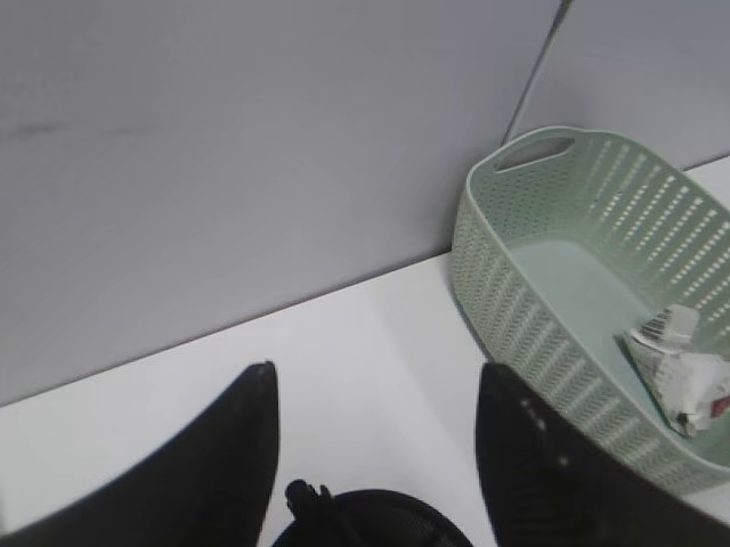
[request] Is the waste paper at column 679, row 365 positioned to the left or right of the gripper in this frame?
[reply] Right
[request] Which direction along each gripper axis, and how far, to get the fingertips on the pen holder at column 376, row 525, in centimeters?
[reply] Right by 0.1 cm / down by 9.3 cm / forward by 5.5 cm
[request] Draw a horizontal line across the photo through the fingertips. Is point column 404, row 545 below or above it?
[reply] Below
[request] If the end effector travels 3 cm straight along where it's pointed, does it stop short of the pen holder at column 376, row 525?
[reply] Yes
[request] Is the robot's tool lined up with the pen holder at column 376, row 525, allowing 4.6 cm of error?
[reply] No
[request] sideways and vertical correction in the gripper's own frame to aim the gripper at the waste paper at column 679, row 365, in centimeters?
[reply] Right by 18.1 cm / down by 10.9 cm
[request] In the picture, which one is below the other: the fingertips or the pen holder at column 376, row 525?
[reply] The pen holder at column 376, row 525
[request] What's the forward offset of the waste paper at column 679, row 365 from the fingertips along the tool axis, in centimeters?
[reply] Roughly 18.8 cm
